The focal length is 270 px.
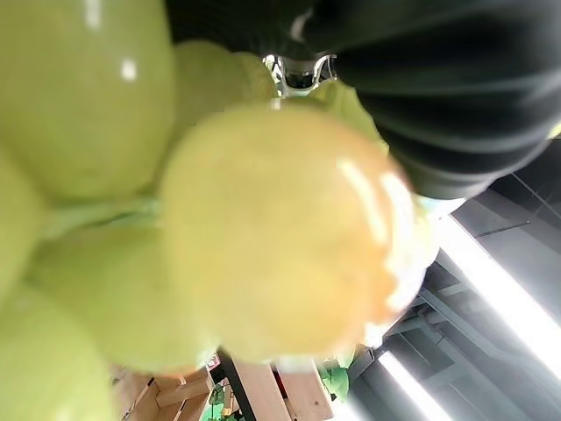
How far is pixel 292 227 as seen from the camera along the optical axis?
75 mm

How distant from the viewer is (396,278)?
0.258 feet

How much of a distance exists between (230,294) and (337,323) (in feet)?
0.10

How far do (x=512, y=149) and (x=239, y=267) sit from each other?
0.07 m

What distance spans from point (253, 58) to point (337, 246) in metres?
0.06

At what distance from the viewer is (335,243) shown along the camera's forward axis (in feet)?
0.24

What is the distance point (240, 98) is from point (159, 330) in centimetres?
6.3

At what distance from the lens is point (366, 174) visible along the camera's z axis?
3.03 inches

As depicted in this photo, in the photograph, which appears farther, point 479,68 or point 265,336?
point 265,336

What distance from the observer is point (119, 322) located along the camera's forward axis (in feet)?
0.20

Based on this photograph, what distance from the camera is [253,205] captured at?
7.4 cm

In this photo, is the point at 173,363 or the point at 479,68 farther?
the point at 173,363

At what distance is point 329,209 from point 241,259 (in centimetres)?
2.7

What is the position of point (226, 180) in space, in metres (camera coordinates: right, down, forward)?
(-0.015, -0.012, 0.072)

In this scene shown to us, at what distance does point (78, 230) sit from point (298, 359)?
0.207 feet

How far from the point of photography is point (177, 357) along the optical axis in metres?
0.07

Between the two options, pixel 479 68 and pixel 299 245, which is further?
pixel 299 245

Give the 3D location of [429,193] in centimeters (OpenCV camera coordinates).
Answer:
(4.2, -1.0, 8.0)

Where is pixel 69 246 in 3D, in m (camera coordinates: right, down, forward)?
(-0.046, 0.005, 0.060)

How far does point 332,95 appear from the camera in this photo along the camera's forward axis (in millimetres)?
101

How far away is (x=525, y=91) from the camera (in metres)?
0.05
